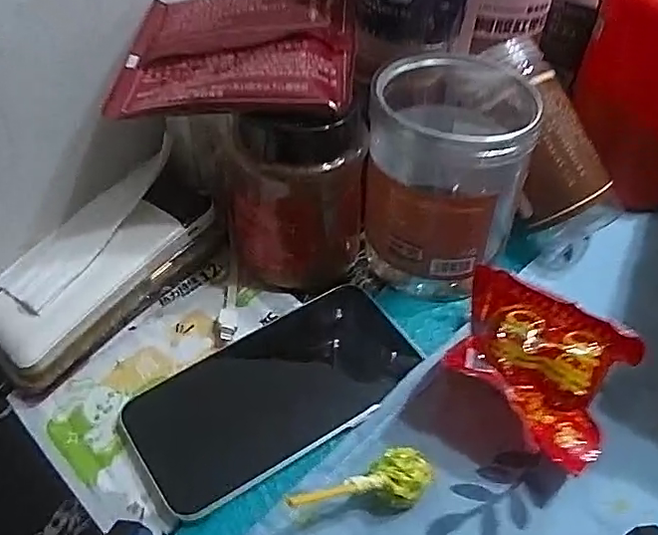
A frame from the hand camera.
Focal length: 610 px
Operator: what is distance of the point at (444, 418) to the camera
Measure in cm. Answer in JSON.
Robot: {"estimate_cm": 28.0}
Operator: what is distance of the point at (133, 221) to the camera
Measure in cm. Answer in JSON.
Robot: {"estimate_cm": 32.3}
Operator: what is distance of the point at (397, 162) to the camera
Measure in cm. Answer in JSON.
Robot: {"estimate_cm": 27.8}
